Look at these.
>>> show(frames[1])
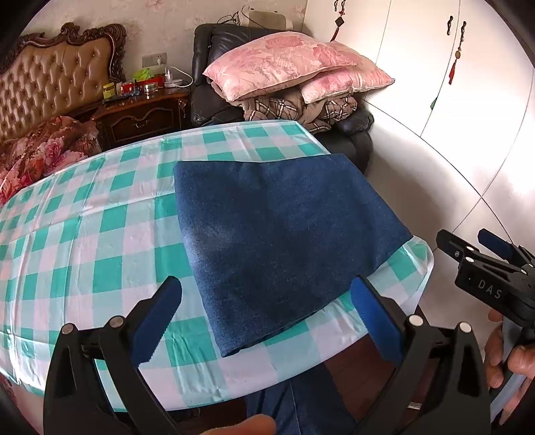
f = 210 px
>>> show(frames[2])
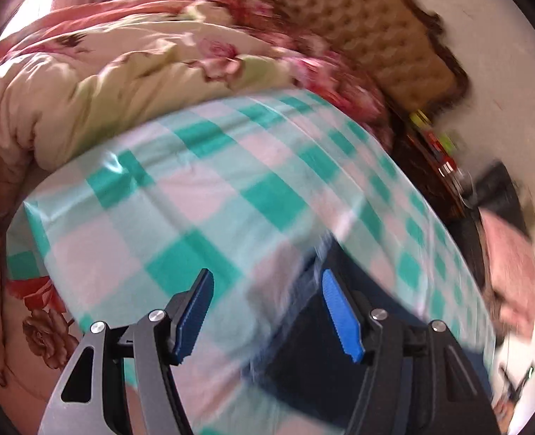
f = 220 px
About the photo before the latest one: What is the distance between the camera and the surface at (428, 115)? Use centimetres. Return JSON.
{"value_cm": 62.6}
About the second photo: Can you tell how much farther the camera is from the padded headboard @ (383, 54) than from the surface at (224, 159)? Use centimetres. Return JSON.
{"value_cm": 66.5}
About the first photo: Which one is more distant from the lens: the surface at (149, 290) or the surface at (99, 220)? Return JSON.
{"value": "surface at (99, 220)"}
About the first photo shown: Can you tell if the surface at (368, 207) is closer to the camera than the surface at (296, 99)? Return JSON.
{"value": true}
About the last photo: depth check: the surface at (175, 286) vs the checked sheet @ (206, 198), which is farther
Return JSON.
{"value": "checked sheet @ (206, 198)"}
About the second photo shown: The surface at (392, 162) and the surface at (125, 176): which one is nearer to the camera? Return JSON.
{"value": "surface at (125, 176)"}
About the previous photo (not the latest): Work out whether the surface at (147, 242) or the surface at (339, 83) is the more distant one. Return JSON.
{"value": "surface at (339, 83)"}
